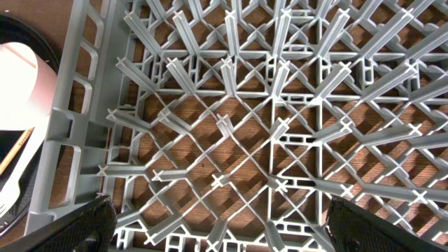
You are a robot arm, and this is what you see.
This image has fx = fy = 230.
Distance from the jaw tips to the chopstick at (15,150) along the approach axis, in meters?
0.201 m.

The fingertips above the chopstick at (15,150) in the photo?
No.

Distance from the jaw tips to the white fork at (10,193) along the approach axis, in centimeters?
16.5 cm.

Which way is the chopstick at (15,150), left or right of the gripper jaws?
Left.

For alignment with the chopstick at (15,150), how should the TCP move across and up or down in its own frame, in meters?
Left 0.293 m, then down 0.092 m.

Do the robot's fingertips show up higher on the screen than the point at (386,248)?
Yes.

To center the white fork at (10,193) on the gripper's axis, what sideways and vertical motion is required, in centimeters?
Left 28.7 cm, then down 13.8 cm.

